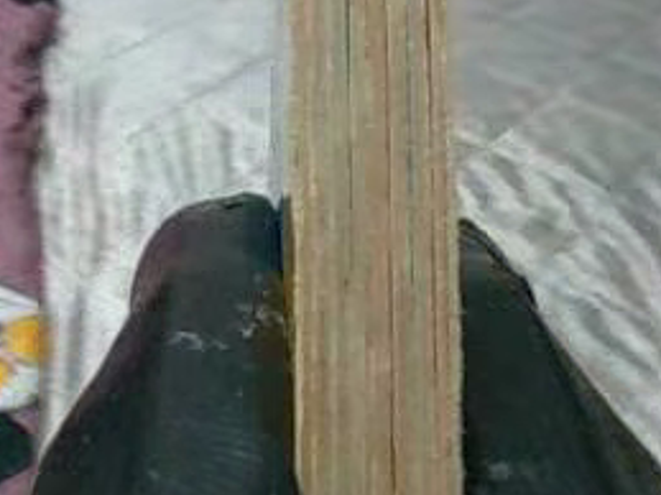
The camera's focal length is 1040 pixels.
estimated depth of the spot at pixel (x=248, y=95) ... 30.3 inches.
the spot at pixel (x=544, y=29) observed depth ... 34.7 inches.
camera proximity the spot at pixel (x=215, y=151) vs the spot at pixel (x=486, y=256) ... The spot at pixel (x=486, y=256).
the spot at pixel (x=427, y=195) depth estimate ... 2.7 inches.
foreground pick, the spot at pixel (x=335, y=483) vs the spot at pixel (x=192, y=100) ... The spot at pixel (x=335, y=483).
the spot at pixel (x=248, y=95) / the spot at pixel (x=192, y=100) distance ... 1.7 inches.
